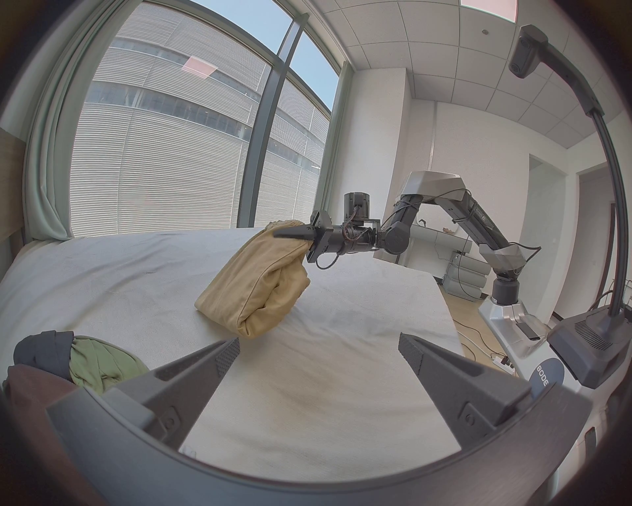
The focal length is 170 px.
Need depth of point x=195, y=125 from the camera. In centimeters, please. Reply in plain English.
=> The z-distance from the camera to point x=195, y=125 is 87 centimeters.
distance camera point x=267, y=370
In centimeters, please. Reply in plain English.
=> Seen from the camera, point x=267, y=370 lies at a depth of 24 centimeters.
What's the spatial distance between point x=305, y=184 and point x=315, y=236? In centimeters, please. Reply in plain English.
=> The real-world distance between point x=305, y=184 and point x=315, y=236 is approximately 193 centimeters.
Is distance camera to point x=259, y=215 smaller than 300 centimeters?
=> Yes.
Tell which is farther away: point x=315, y=236 or point x=330, y=113. Reply in plain English.
=> Of point x=315, y=236 and point x=330, y=113, the more distant from the viewpoint is point x=330, y=113.
